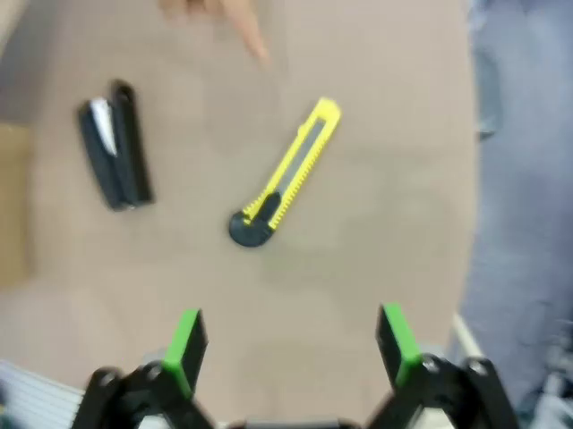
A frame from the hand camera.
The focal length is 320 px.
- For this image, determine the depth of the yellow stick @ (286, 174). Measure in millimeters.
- From the viewpoint of this photo, the yellow stick @ (286, 174) is 278 millimeters away.
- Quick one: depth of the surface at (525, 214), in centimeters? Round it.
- The depth of the surface at (525, 214) is 118 centimeters.
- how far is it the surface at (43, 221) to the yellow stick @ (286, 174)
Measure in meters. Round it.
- The straight-line distance between the surface at (43, 221) and the yellow stick @ (286, 174) is 0.27 meters.
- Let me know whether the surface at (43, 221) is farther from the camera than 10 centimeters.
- yes
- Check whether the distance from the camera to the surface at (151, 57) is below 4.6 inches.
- no
